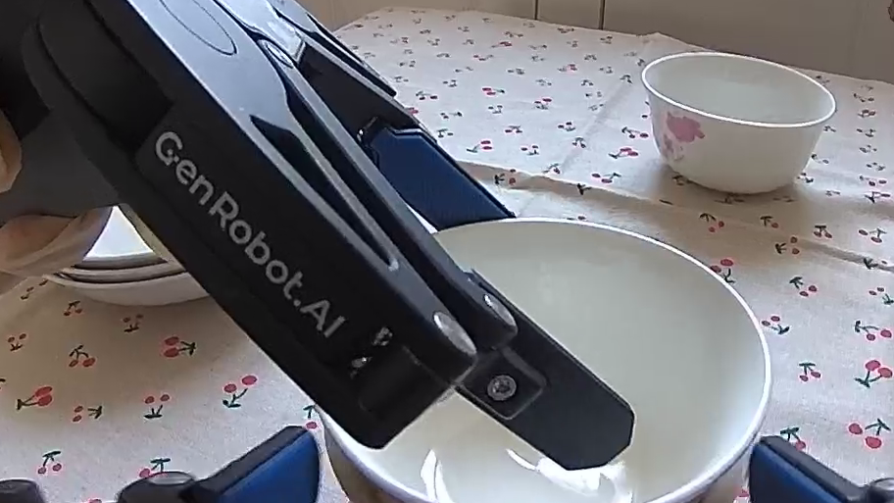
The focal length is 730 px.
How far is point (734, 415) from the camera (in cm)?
15.3
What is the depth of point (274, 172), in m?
0.085
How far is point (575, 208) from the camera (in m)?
0.374
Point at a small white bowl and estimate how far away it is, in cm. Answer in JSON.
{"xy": [737, 123], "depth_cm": 34.6}
